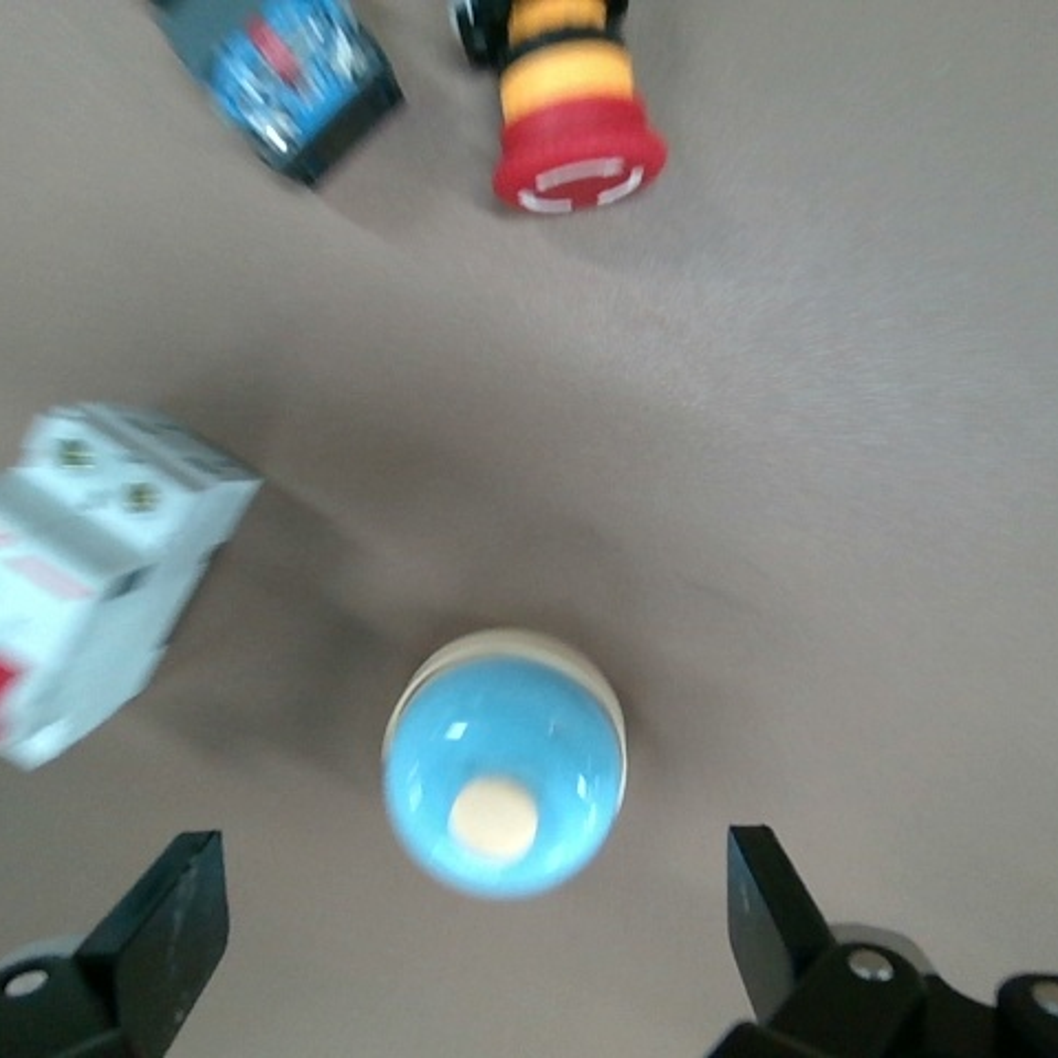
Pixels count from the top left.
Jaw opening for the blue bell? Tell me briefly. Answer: In reality, the blue bell is 5.9 cm wide.
